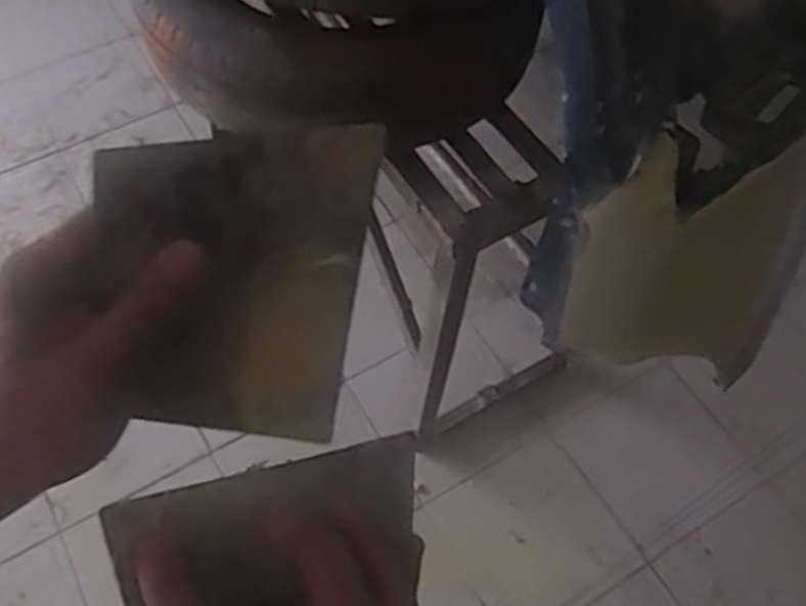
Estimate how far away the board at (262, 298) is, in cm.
29.6
